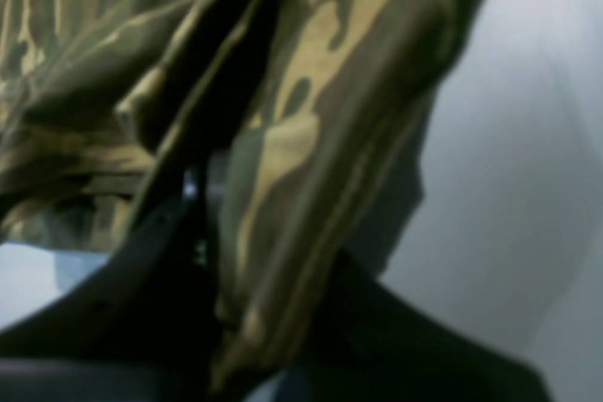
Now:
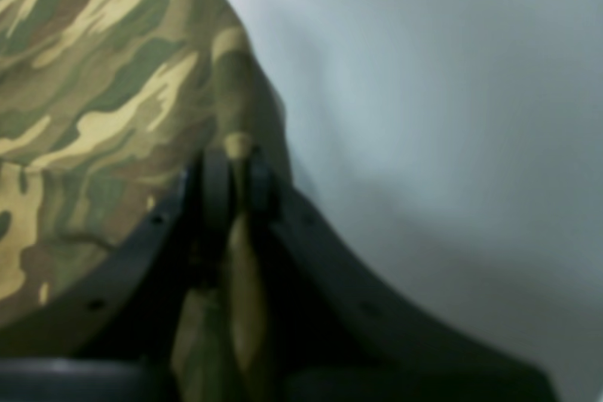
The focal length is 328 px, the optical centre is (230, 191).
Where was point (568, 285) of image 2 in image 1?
out of view
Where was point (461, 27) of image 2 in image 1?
out of view
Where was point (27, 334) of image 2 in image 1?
on the gripper
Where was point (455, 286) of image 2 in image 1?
out of view
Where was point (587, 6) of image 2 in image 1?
out of view
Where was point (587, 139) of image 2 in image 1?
out of view
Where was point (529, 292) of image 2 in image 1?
out of view
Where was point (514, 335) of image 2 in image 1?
out of view
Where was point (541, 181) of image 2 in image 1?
out of view
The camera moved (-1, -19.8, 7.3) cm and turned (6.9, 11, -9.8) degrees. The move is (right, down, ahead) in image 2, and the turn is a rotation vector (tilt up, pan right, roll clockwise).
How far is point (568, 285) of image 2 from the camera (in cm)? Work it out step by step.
Match in image 1: out of view, so can't triangulate
Estimated depth ≈ 8.0 cm
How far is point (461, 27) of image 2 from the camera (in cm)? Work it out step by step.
Match in image 1: out of view, so can't triangulate
Estimated depth ≈ 10.1 cm
